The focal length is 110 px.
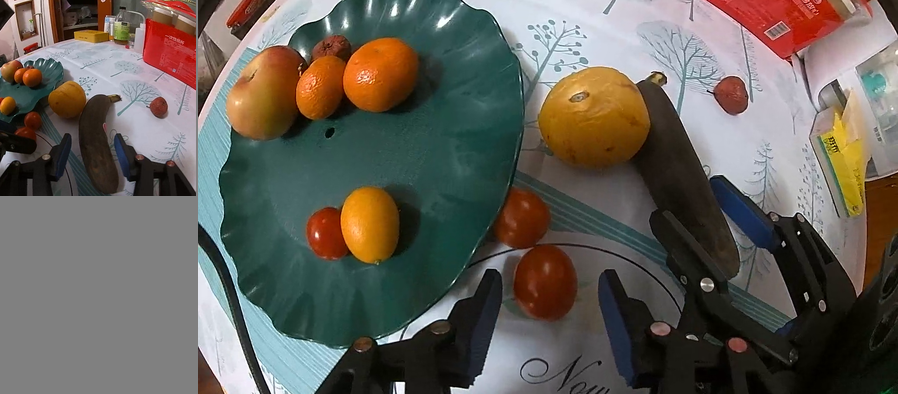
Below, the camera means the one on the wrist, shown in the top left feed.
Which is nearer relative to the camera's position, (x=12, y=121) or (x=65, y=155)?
(x=65, y=155)

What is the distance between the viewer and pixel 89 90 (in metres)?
0.216

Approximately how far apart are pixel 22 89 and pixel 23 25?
1.623 m

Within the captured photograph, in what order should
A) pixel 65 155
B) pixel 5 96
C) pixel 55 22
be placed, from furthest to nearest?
pixel 55 22
pixel 5 96
pixel 65 155

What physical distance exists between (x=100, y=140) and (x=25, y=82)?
196 mm

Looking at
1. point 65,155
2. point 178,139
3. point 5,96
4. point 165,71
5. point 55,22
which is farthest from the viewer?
point 55,22

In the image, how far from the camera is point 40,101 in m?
0.190

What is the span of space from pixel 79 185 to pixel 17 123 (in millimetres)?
144

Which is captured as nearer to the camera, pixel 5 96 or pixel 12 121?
pixel 12 121

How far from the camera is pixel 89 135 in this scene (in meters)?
0.112

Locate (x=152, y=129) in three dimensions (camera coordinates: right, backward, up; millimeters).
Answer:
(85, -150, -46)

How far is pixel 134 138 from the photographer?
139 millimetres

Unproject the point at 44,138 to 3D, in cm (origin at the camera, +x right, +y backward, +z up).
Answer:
(-7.8, -13.6, -5.7)

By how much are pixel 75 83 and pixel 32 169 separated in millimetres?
118

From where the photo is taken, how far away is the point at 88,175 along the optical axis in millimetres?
90

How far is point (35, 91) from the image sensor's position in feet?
0.680

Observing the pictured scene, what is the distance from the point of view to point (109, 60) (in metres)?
0.325

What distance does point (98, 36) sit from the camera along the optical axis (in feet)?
1.558

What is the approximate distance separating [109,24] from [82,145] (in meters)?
0.575

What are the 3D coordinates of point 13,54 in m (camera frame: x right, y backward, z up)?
(-1.243, -1.197, 0.700)

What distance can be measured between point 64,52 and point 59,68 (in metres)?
0.187

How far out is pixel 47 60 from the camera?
0.918 ft

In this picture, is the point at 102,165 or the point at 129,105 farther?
the point at 129,105
